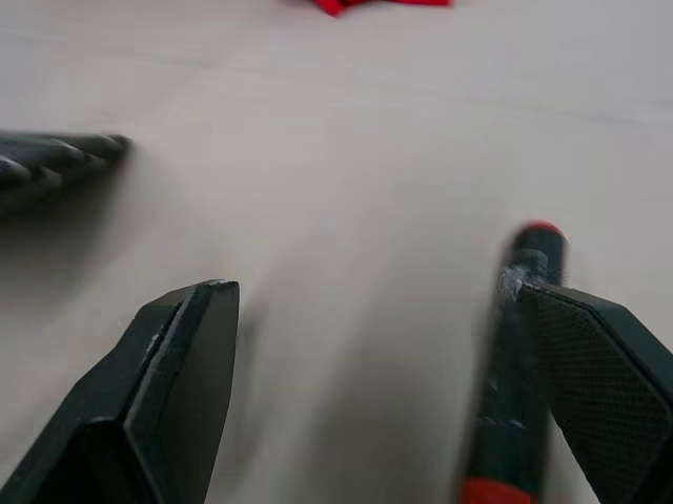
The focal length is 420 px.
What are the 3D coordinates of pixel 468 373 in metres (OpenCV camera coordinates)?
(0.036, 0.032, 0.108)

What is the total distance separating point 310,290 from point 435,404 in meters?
0.046

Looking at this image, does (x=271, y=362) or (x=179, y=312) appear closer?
(x=179, y=312)

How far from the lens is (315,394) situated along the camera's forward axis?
10.2 centimetres

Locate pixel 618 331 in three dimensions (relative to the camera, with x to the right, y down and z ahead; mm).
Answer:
(47, 13, 67)

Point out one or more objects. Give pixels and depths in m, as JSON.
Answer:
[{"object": "red marker", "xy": [523, 345], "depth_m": 0.093}]

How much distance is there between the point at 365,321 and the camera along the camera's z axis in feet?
0.379

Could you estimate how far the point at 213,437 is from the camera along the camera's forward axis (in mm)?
78

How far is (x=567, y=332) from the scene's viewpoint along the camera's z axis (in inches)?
3.07

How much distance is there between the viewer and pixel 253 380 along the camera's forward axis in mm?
103

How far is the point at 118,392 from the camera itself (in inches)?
2.22

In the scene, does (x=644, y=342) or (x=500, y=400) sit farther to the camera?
(x=500, y=400)

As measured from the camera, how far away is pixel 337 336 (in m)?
0.112

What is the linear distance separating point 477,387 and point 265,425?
0.054 meters

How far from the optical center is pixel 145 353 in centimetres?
6.2

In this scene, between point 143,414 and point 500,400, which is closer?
point 143,414

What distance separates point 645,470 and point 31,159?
0.162 meters

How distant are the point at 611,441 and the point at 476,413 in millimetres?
37
